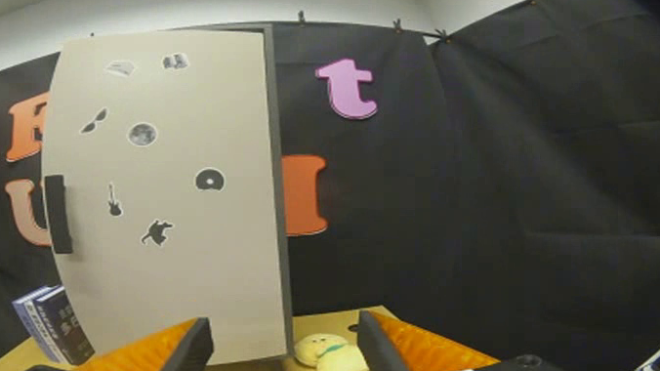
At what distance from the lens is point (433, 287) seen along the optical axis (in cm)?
112.1

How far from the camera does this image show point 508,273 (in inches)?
36.27

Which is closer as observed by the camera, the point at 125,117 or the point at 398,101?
the point at 125,117

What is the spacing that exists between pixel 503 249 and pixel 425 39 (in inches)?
40.03

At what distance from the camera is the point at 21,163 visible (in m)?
0.707

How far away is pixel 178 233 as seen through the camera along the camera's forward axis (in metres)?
0.410

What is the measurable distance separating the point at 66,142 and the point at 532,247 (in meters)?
1.176

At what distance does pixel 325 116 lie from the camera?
1.036 meters

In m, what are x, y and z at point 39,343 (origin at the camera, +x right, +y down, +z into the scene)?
(-0.736, 0.457, 0.461)

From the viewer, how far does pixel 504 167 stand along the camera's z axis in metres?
0.978

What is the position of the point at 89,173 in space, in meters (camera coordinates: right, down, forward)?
(-0.334, -0.028, 0.358)

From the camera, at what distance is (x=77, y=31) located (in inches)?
50.60

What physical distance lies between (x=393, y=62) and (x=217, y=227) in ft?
3.333

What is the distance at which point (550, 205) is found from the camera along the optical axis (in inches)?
31.85

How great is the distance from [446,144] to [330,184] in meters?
0.497

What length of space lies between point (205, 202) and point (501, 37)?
1186mm

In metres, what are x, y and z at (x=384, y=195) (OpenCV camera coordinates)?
(0.185, 0.037, 1.076)

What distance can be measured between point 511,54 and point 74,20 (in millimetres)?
2322

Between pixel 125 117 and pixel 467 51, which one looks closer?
pixel 125 117

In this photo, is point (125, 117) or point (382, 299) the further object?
point (382, 299)

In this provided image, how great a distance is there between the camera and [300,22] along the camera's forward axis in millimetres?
1110
